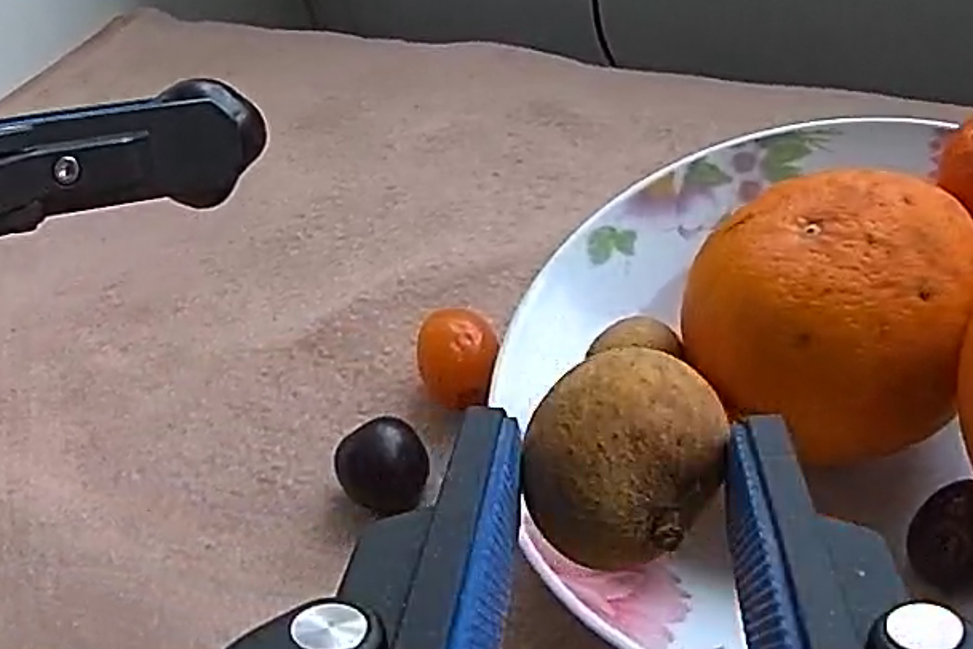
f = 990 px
Input: Hey, how wide's the brown fruit?
(a) 1.5 cm
(b) 0.8 cm
(c) 2.9 cm
Output: c
